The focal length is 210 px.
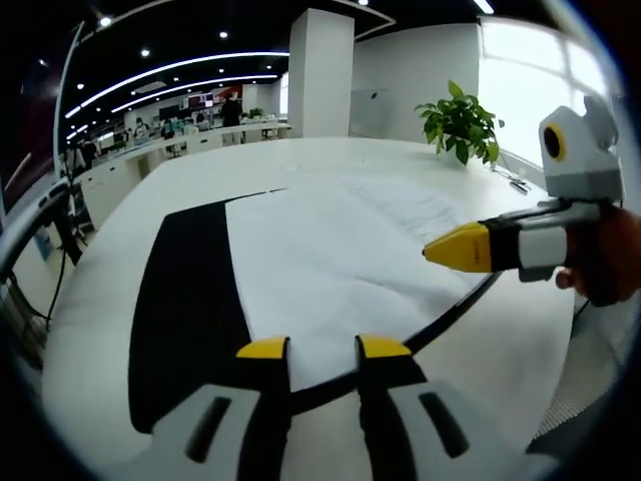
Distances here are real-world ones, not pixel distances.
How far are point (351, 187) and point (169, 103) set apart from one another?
7231 millimetres

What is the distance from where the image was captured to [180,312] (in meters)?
0.140

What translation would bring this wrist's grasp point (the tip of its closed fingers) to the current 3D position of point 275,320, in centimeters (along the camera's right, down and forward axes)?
(-3.7, -0.1, 2.7)

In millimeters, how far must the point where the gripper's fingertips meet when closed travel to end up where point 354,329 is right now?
28

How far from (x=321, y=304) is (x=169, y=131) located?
5.846 m

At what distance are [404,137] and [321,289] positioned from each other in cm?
310.3

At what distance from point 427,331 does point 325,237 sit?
14.0 centimetres

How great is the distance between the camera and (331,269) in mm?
189

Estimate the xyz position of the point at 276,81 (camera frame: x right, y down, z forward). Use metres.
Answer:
(-1.478, -5.114, 5.265)

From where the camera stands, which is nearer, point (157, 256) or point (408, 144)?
point (157, 256)

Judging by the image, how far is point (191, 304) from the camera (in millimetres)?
149

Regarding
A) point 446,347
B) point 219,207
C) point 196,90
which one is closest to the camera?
point 446,347

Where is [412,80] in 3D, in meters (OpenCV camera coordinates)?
(1.260, -2.254, 2.139)

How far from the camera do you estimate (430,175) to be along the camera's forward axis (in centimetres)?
51.3

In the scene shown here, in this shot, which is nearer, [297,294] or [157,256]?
[297,294]

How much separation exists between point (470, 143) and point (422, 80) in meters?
2.414

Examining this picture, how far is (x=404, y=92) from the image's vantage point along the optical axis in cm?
232.9

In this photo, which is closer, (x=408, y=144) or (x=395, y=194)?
(x=395, y=194)

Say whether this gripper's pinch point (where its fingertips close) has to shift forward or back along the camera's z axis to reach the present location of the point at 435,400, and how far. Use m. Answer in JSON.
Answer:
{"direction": "back", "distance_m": 0.071}

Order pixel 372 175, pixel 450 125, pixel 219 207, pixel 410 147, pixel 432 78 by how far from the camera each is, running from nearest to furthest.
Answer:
pixel 219 207 → pixel 372 175 → pixel 450 125 → pixel 410 147 → pixel 432 78

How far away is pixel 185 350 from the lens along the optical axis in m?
0.113

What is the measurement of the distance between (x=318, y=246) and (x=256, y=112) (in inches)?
219.29

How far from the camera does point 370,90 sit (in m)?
2.771

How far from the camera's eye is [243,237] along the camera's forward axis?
0.229 m

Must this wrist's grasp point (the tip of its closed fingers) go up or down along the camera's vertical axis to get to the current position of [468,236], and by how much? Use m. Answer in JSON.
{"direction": "up", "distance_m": 0.061}

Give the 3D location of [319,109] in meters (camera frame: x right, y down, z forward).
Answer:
(-0.038, -1.744, 2.429)

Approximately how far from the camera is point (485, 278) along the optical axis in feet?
0.562
